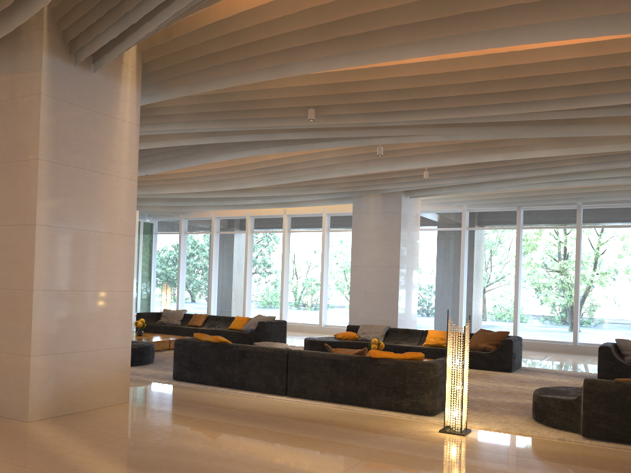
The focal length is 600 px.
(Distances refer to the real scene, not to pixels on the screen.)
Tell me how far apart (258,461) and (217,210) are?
15493 millimetres

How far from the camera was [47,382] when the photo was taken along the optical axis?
19.2ft

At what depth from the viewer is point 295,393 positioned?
720cm

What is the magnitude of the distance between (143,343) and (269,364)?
342cm

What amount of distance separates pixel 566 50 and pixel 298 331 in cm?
1271

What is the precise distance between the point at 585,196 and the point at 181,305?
509 inches

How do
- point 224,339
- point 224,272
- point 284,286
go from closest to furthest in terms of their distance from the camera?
point 224,339 → point 284,286 → point 224,272

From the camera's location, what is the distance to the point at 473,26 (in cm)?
523

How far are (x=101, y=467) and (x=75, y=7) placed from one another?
162 inches

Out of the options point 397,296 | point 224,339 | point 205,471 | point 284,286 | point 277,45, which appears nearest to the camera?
point 205,471

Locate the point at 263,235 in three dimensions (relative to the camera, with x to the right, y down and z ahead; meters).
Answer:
(-1.64, -0.03, 18.95)

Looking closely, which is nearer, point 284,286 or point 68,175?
point 68,175

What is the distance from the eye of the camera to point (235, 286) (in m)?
19.3

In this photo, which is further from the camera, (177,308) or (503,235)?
(177,308)

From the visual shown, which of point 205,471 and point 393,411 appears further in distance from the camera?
point 393,411

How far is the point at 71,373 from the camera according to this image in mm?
6079

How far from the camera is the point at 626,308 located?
13.7 meters

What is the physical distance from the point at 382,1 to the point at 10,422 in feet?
16.7

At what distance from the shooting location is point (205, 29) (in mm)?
6307

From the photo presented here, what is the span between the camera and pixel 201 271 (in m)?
20.1

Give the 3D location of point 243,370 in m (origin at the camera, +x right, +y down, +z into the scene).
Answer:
(-0.92, 1.71, 7.60)

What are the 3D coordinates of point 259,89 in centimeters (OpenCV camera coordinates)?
(-70, -184, 777)

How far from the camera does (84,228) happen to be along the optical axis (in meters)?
6.27
